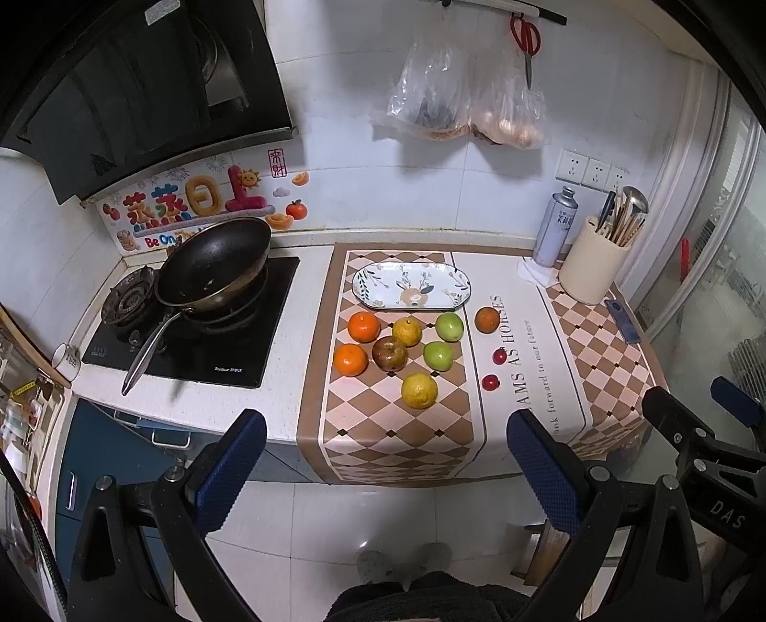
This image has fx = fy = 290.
Between the brown fruit near 389,353 and the empty oval patterned plate near 412,286, which one has the shorter length in reality? Answer: brown fruit
Which direction, right or left, gets the black pan near 213,271 over to the empty oval patterned plate near 412,286? Answer: right
which direction does the brown fruit near 389,353 need to be dragged to reach the black pan near 213,271, right or left? Answer: left
